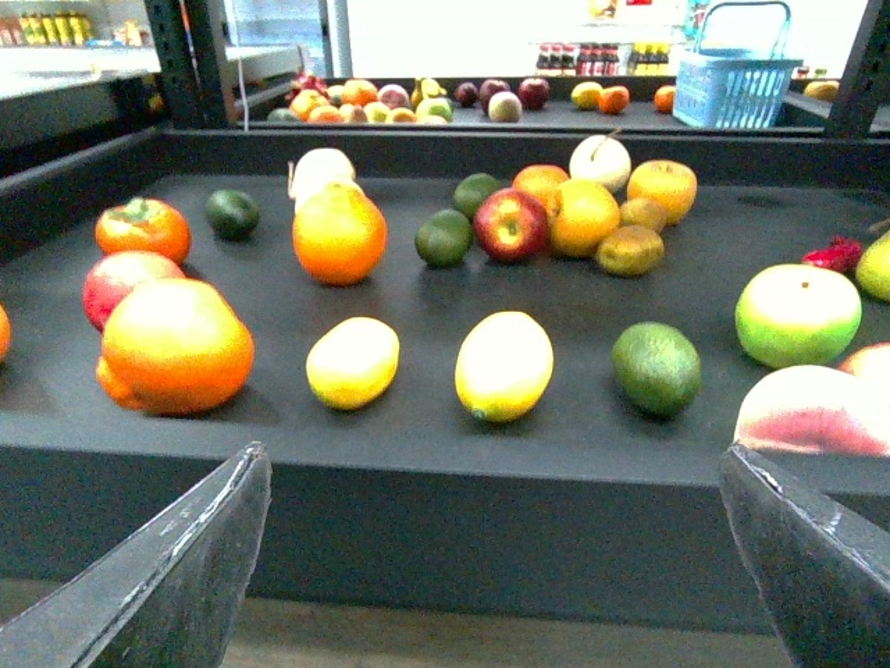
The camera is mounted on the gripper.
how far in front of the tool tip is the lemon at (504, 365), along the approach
Around 235 mm

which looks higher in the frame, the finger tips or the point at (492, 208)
The point at (492, 208)

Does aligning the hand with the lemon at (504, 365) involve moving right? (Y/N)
Y

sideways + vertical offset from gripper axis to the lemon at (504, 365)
Right: 30 mm and down: 129 mm

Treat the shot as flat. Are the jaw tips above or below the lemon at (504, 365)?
Below

